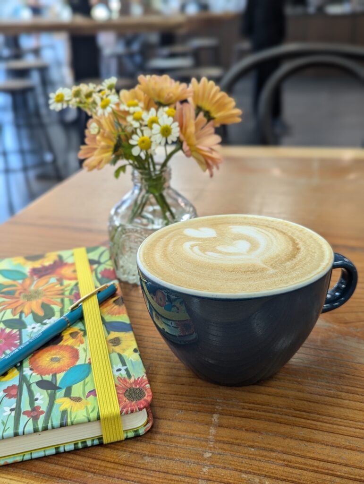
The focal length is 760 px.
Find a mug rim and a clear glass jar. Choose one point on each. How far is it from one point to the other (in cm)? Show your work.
Mug rim: at (235, 295), depth ≈ 41.4 cm
Clear glass jar: at (143, 217), depth ≈ 61.7 cm
Offset in the image plane ≈ 7.7 cm
Depth offset = 61.7 - 41.4 = 20.3 cm
Straight-line distance = sqrt(offset in the image plane^2 + depth offset^2) = sqrt(7.7^2 + 20.3^2) = 21.7 cm
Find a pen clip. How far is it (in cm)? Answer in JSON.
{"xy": [88, 296], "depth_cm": 52.7}
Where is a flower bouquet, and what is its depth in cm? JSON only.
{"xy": [148, 147], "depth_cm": 55.1}
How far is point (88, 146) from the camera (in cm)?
58.8
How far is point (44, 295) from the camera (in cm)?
54.7
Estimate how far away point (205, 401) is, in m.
0.459
